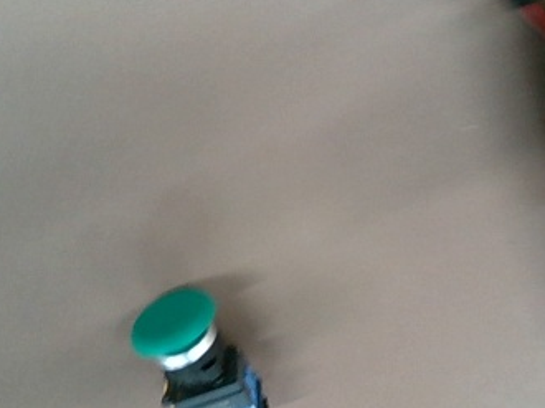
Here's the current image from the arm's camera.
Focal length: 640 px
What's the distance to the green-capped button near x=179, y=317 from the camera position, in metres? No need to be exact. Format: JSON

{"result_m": 0.27}

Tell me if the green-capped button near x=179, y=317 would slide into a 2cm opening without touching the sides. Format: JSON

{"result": false}

